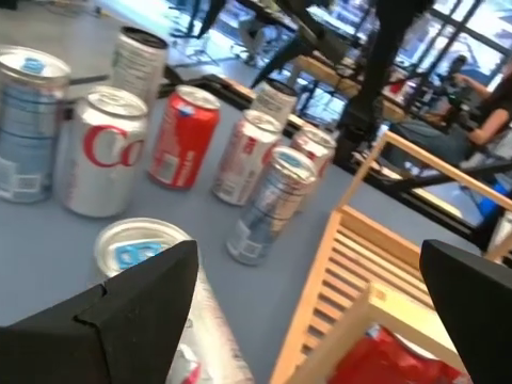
[request] To place the slim blue-and-silver can at <289, 176> at the blue-topped can at <138, 238>, which direction across the image would it travel, left or right?
1) right 2) left
[reply] 2) left
[request] As seen in the frame, should the slim blue-and-silver can at <289, 176> be carried up or down to reach the red can at <192, 110>?
1) down 2) up
[reply] 2) up
[request] Taking the slim blue-and-silver can at <289, 176> as reference, does the red can at <192, 110> lie to the right or left of it in the picture?
1) right 2) left
[reply] 2) left
[request] Is the red can at <192, 110> less broad than 97 millimeters?
1) Yes 2) No
[reply] 1) Yes
